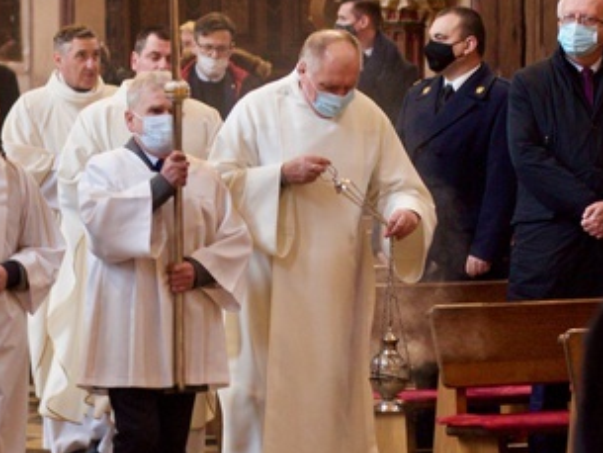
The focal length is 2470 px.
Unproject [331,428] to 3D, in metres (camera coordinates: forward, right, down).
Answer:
(8.74, 0.10, 0.71)

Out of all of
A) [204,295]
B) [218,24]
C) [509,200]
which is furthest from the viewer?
[218,24]

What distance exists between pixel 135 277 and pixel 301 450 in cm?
90

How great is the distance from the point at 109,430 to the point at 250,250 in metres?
1.92

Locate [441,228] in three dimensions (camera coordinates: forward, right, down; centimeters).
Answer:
(1054, 59, 1)

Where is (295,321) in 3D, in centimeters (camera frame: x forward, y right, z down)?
(876, -2, 34)

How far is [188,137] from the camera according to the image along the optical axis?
1012 centimetres

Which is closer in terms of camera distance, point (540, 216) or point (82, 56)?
point (540, 216)

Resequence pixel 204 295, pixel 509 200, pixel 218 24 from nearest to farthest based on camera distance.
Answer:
pixel 204 295
pixel 509 200
pixel 218 24

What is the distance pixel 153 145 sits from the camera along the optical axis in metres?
8.36

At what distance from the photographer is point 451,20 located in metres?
10.3

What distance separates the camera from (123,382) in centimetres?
823

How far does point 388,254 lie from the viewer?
29.7ft

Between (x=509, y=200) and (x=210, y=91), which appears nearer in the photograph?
(x=509, y=200)

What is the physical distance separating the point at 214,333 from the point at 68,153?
2.24 meters

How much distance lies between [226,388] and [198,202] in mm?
795

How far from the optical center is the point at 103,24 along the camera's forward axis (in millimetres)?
18974

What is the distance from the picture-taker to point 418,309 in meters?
10.0

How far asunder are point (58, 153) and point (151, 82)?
3320 mm

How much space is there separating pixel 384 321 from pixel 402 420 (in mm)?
390

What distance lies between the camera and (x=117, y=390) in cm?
828

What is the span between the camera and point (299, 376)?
8.76 m
